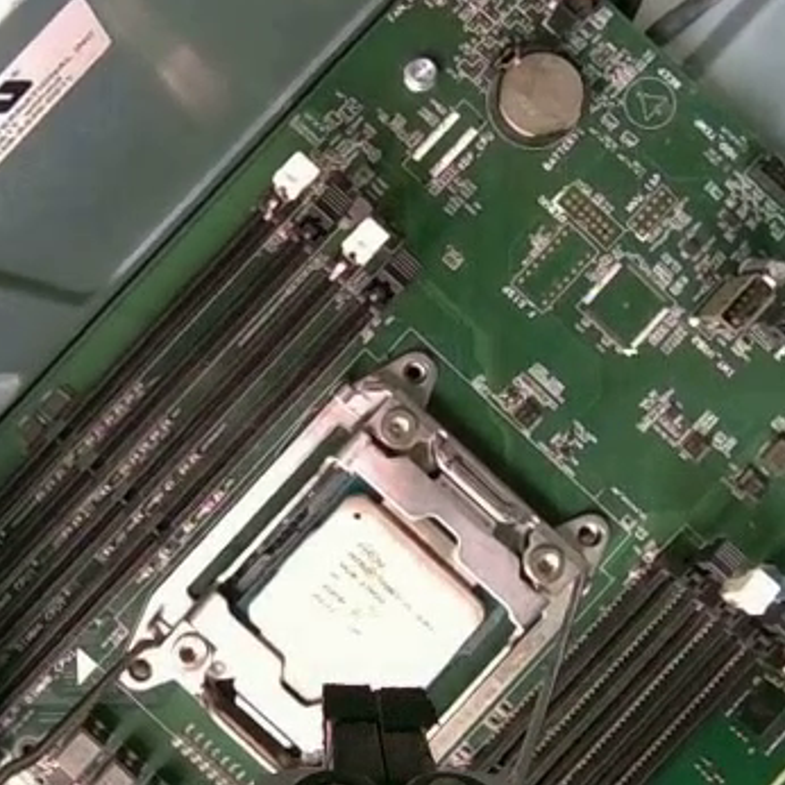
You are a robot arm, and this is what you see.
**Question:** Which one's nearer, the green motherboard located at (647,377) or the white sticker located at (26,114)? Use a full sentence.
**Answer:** Of the green motherboard located at (647,377) and the white sticker located at (26,114), the lower depth value goes to the white sticker.

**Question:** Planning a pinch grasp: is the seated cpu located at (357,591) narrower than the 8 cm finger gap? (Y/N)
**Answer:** Y.

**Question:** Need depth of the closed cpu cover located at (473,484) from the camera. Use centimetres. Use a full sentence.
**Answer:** The camera sees the closed cpu cover located at (473,484) at a depth of 20.4 cm.

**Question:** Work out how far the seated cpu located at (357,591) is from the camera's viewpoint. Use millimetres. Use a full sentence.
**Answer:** From the lens, the seated cpu located at (357,591) is about 201 mm away.

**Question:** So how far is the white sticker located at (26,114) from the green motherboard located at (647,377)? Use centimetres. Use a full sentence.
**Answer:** The vector from the white sticker located at (26,114) to the green motherboard located at (647,377) has a length of 16.0 cm.

